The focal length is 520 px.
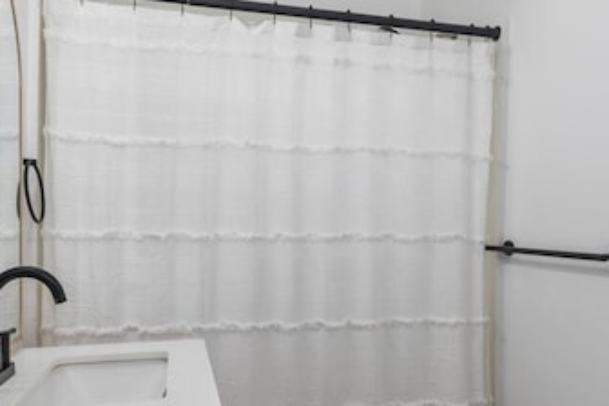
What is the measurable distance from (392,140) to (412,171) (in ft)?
0.42

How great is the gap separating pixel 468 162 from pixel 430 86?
0.98 feet

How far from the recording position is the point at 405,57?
182 centimetres

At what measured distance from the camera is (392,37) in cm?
182

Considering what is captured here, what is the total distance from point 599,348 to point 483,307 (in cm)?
45

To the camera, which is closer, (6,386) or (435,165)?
(6,386)

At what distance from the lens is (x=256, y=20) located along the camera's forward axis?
78.0 inches

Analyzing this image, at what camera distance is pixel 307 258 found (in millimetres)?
1723

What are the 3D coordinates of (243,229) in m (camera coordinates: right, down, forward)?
(-0.20, 0.09, 1.68)

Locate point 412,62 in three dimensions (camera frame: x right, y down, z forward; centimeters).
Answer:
(37, -48, 182)

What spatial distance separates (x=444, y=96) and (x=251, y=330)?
3.44 ft

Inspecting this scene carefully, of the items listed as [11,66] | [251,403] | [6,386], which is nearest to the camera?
[6,386]

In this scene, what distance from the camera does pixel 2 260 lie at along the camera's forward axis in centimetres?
131

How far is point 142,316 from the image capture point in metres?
1.60

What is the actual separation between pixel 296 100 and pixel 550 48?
822mm

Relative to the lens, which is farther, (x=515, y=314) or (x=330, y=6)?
(x=330, y=6)

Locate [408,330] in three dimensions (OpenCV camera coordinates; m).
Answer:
(0.36, 0.45, 1.78)

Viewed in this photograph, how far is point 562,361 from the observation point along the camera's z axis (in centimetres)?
156

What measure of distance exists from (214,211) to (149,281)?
0.30 meters

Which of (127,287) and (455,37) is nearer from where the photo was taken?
(127,287)

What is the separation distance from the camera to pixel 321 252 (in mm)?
1728

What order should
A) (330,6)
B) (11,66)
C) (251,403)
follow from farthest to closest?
(330,6)
(251,403)
(11,66)

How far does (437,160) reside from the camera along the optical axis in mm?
1822
